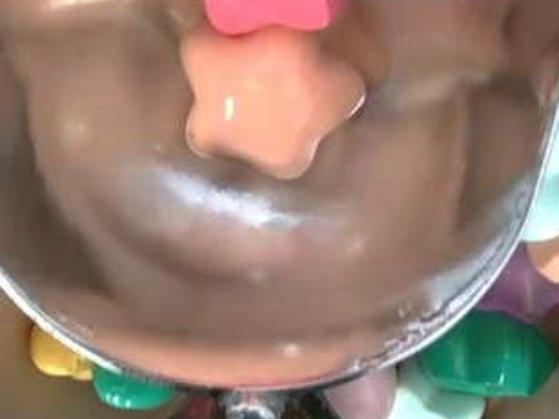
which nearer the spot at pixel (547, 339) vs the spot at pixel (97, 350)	The spot at pixel (97, 350).
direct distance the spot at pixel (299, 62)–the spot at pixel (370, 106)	1.3 cm.
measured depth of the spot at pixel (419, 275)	10.7 cm.
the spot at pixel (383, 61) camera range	10.1 cm.
